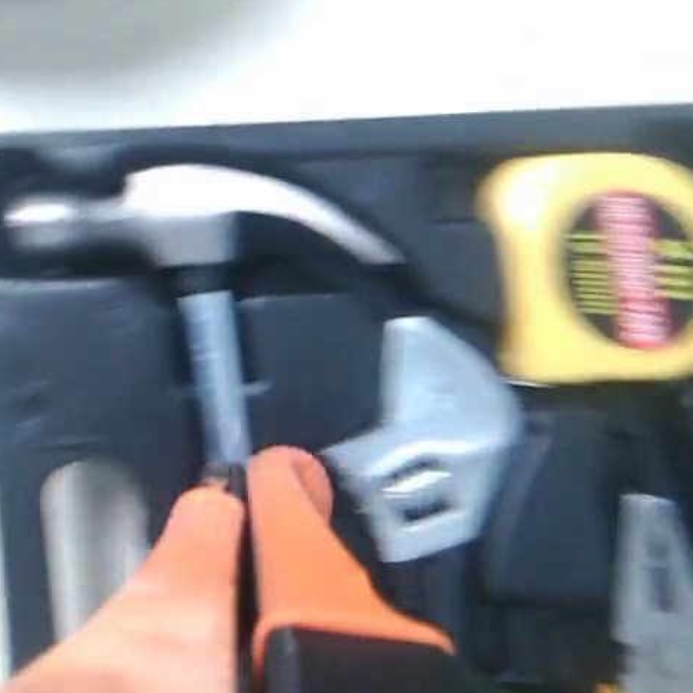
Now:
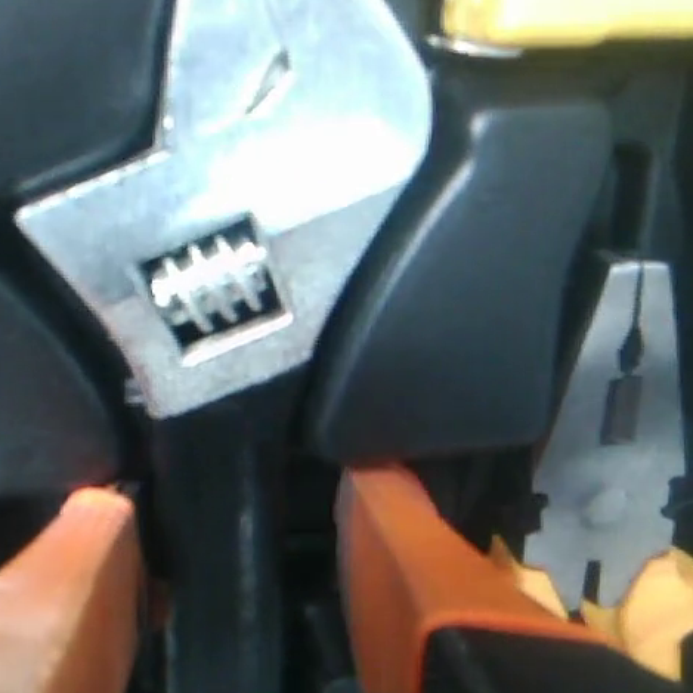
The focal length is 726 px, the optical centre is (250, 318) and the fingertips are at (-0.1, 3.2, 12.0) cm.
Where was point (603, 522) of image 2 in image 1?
[669, 670]
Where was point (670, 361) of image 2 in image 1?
[687, 559]
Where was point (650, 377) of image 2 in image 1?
[676, 568]
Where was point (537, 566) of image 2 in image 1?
out of view
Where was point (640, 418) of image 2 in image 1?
[677, 596]
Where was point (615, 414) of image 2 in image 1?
[658, 591]
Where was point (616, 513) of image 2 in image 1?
[677, 665]
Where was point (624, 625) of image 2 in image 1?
out of view
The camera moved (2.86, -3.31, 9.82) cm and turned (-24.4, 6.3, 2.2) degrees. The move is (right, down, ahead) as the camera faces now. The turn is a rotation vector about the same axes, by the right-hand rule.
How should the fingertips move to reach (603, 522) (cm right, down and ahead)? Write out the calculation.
Match in image 1: (669, 670)
Lens distortion: small
Without the rotation = (669, 670) rotated by (24.4, -6.3, -2.2) degrees = (541, 316)
Parallax in y = 316 - 522 = -206 px
Pixels from centre = 316 - 318 = -2 px
Depth = (focal length * move down - pixels from centre * move ahead) / parallax = (726 * (-3.31) - (-2) * 9.82) / (-206) = (-2403.06 - (-19.64)) / (-206) = -2383.42 / (-206) = 11.6 cm
Right of the camera = (x - centre x) * depth / focal length = (603 - 250) * 11.6 / 726 = 5.6 cm
Down from the camera = (y - centre y) * depth / focal length = (522 - 318) * 11.6 / 726 = 3.3 cm
From the fingertips = (right, down, depth) - fingertips = (5.6, 3.3, 11.6) - (-0.1, 3.2, 12.0) = (5.7, 0.1, -0.4) cm
Is that point where the fingertips would close? no
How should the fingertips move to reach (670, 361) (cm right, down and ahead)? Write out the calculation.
Match in image 1: (687, 559)
Lens distortion: small
Without the rotation = (687, 559) rotated by (24.4, -6.3, -2.2) degrees = (572, 223)
Parallax in y = 223 - 361 = -138 px
Pixels from centre = 223 - 318 = -95 px
Depth = (focal length * move down - pixels from centre * move ahead) / parallax = (726 * (-3.31) - (-95) * 9.82) / (-138) = (-2403.06 - (-932.9)) / (-138) = -1470.16 / (-138) = 10.7 cm
Right of the camera = (x - centre x) * depth / focal length = (670 - 250) * 10.7 / 726 = 6.2 cm
Down from the camera = (y - centre y) * depth / focal length = (361 - 318) * 10.7 / 726 = 0.6 cm
From the fingertips = (right, down, depth) - fingertips = (6.2, 0.6, 10.7) - (-0.1, 3.2, 12.0) = (6.3, -2.6, -1.3) cm
Is that point where the fingertips would close? no
